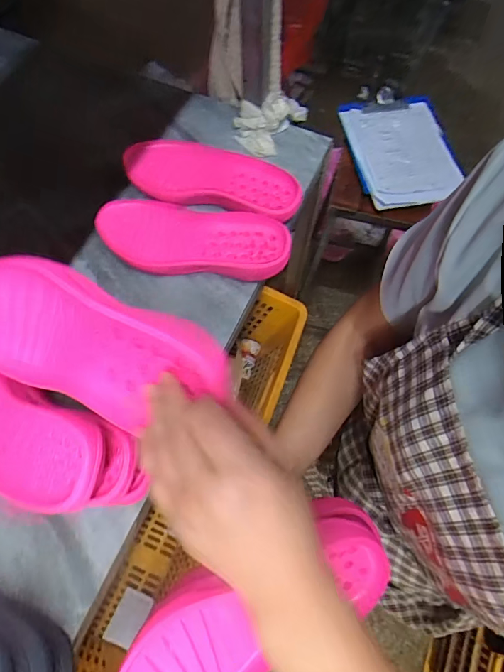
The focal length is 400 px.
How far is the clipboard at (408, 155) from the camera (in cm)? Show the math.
Opposite edges: (382, 103), (416, 206)
Actual size ~ 23.7 cm
Apparent size = sqrt((416 - 382)**2 + (206 - 103)**2) = 108 px
Depth = focal length * actual size / apparent size = 400 * 23.7 / 108 = 87.8 cm
